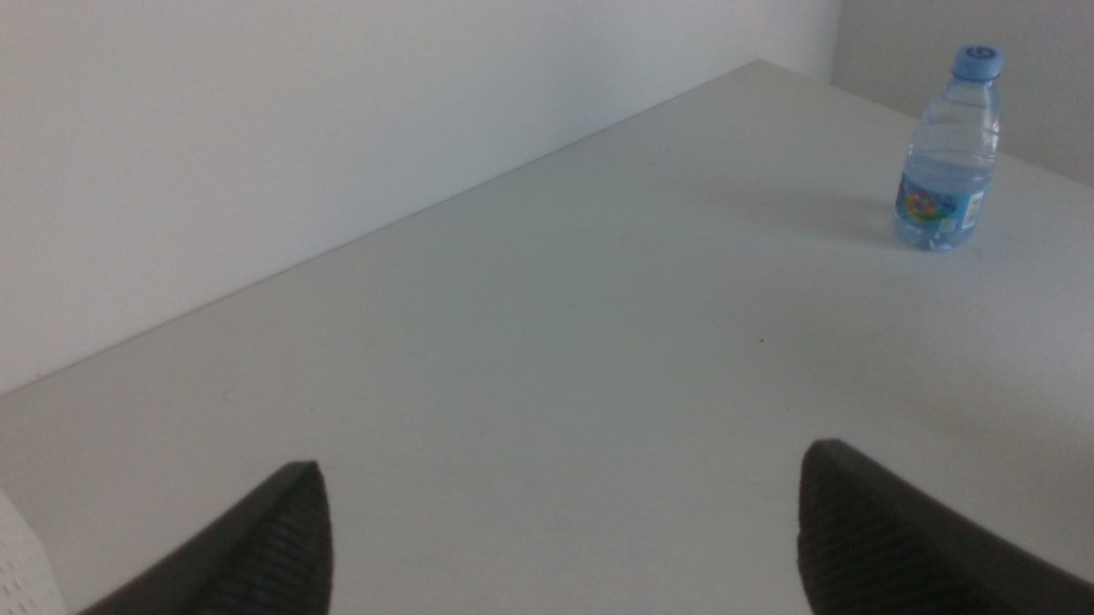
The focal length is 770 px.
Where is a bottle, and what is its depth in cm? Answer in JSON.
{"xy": [954, 139], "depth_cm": 58.4}
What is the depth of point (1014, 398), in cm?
52.7
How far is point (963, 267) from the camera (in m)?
0.636
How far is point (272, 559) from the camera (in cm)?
9.5
